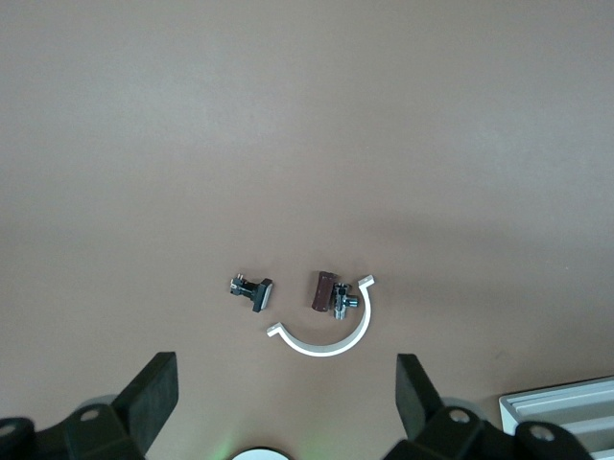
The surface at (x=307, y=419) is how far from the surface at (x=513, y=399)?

36.6 cm

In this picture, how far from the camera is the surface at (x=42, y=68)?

56.4 cm

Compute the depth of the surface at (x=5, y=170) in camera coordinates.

59.4 cm

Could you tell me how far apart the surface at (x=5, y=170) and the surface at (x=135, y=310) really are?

30.5 cm

